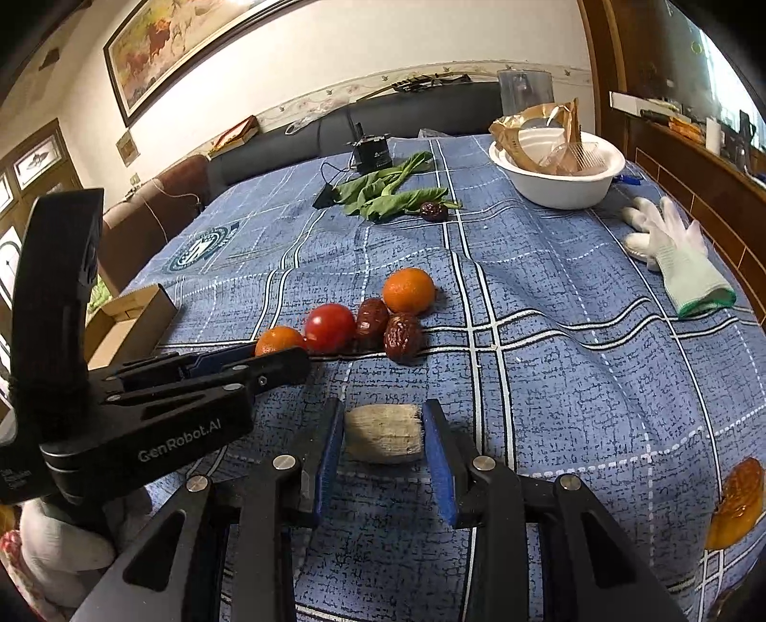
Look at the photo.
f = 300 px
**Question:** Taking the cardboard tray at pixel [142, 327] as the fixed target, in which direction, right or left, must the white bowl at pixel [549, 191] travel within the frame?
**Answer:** left

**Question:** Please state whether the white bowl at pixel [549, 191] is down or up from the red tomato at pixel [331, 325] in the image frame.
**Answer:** up

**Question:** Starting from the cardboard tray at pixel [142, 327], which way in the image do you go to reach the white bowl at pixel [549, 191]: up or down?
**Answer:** up

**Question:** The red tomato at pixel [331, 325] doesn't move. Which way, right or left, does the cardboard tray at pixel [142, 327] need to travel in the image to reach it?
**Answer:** right

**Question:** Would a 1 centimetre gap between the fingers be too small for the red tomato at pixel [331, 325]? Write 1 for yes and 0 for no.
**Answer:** 1

